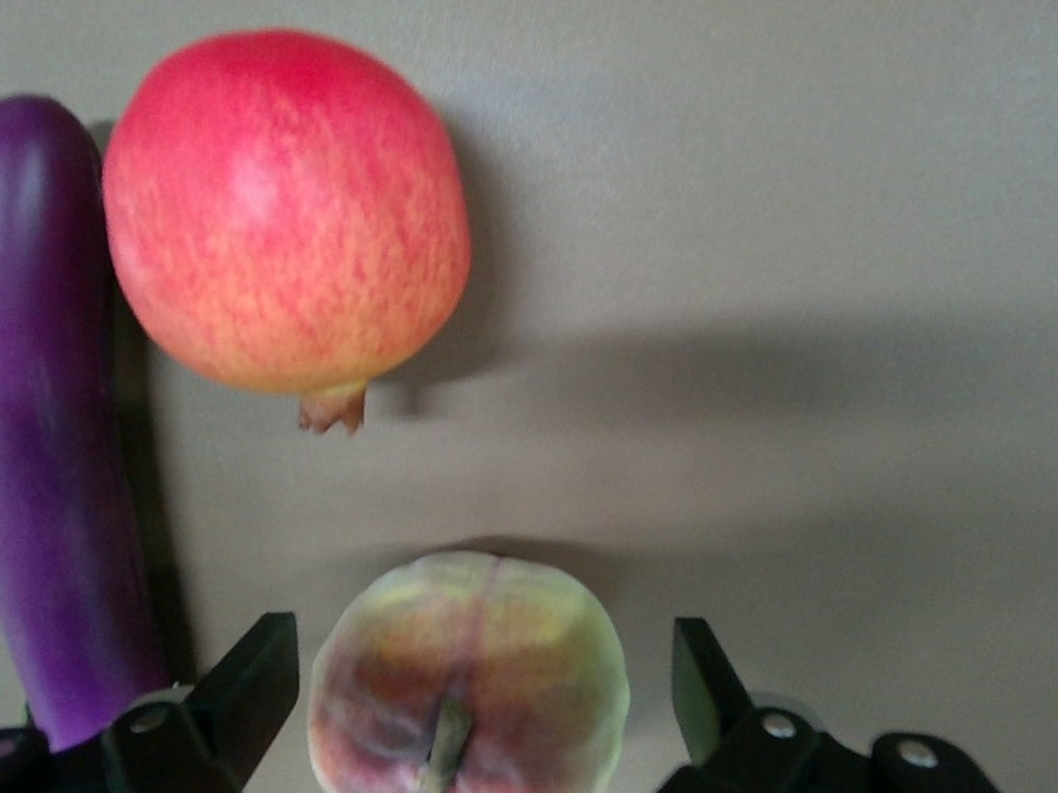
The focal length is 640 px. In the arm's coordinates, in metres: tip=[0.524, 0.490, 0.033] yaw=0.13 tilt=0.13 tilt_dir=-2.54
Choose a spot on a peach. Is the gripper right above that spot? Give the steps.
Peach: at (468, 676)
Where the gripper would land: (491, 631)
Error right in the image ≈ -0.002 m
Error up in the image ≈ -0.003 m
Image right, in the arm's axes = (cos(yaw), sin(yaw)) = (cos(0.13), sin(0.13)) = (0.992, 0.130)
Image up, in the arm's axes = (-sin(yaw), cos(yaw)) = (-0.130, 0.992)
Move = error right * image right + error up * image up = -0.002 * (0.992, 0.130) + (-0.003) * (-0.130, 0.992) = (-0.002, -0.003) m
Goal = tip + move = (0.524, 0.490) + (-0.002, -0.003) = (0.522, 0.487) m
Length of the move = sqrt((-0.002)^2 + (-0.003)^2) = 0.004 m
Lined up (within 0.02 m)? 0.004 < 0.02, so yes
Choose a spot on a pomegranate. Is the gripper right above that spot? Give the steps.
Pomegranate: at (288, 230)
Where the gripper would land: (491, 631)
Error right in the image ≈ -0.028 m
Error up in the image ≈ 0.097 m
Image right, in the arm's axes = (cos(yaw), sin(yaw)) = (cos(0.13), sin(0.13)) = (0.992, 0.130)
Image up, in the arm's axes = (-sin(yaw), cos(yaw)) = (-0.130, 0.992)
Move = error right * image right + error up * image up = -0.028 * (0.992, 0.130) + 0.097 * (-0.130, 0.992) = (-0.040, 0.093) m
Goal = tip + move = (0.524, 0.490) + (-0.040, 0.093) = (0.484, 0.583) m
Length of the move = sqrt((-0.040)^2 + 0.093^2) = 0.101 m
Lined up (within 0.02 m)? 0.101 >= 0.02, so no
